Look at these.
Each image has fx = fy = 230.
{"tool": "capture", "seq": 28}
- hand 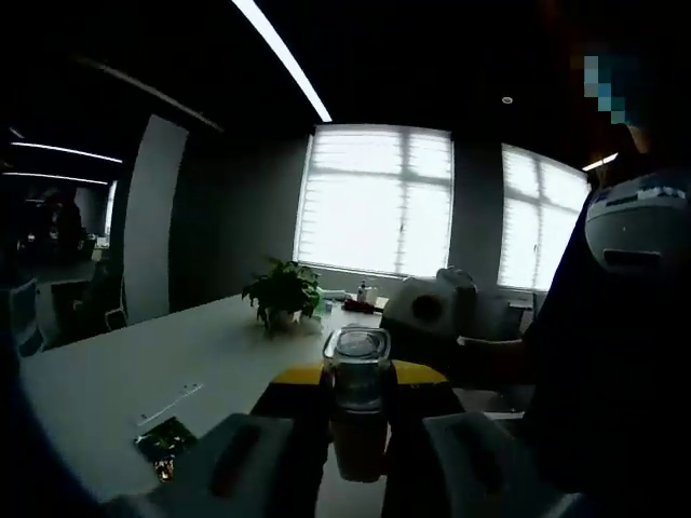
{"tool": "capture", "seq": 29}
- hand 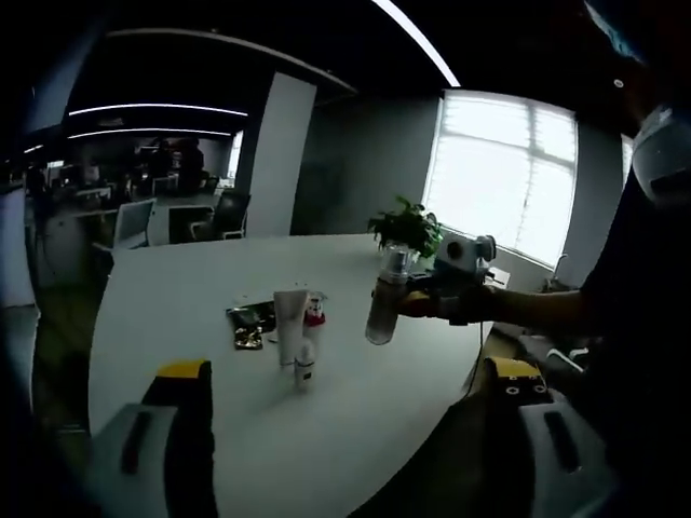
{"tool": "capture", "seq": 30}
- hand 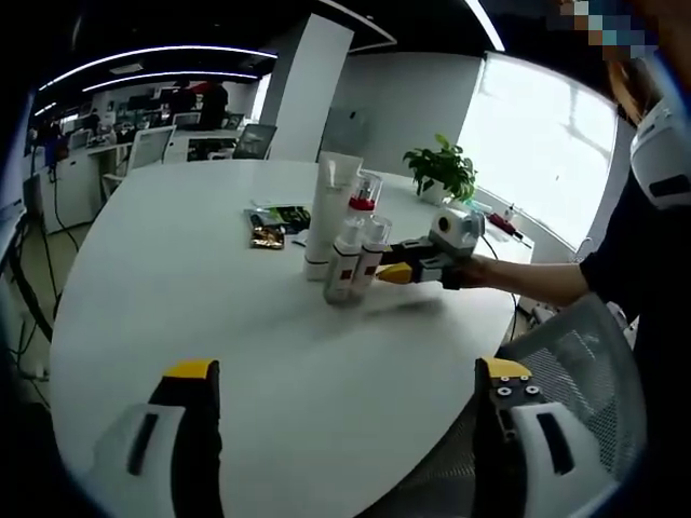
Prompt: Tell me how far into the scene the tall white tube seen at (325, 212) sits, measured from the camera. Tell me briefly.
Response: Roughly 29 centimetres.

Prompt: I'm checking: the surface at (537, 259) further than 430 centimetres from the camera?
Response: no

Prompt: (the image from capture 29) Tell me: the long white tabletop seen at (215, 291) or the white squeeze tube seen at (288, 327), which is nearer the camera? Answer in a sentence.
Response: The closer one is the white squeeze tube.

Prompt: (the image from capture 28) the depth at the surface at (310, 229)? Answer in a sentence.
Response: It's roughly 267 centimetres from the lens.

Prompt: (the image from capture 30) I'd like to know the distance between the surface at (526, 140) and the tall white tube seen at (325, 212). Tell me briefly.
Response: Around 259 centimetres, point to point.

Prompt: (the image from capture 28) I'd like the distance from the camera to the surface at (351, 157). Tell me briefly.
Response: About 253 centimetres.

